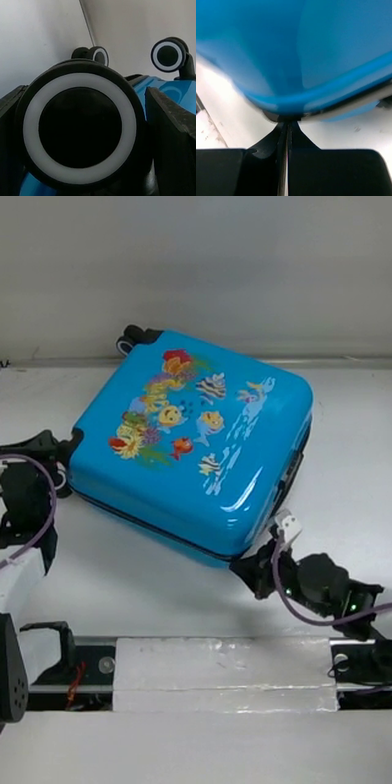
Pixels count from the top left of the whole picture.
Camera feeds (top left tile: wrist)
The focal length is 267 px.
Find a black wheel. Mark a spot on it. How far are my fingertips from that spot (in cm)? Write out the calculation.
Where the fingertips would meet: at (91, 92), depth ≈ 14.9 cm
Black wheel: at (80, 130), depth ≈ 10.5 cm
Ahead = object depth − fingertip depth = 10.5 − 14.9 = -4.4 cm
Right of the fingertips ≈ -0.3 cm
Down from the fingertips ≈ 1.1 cm
Distance = √(ahead² + right² + down²) = √((-4.4)² + (-0.3)² + 1.1²) = 4.5 cm
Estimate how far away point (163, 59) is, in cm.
46.8
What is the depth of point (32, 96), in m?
0.10
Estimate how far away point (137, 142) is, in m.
0.11
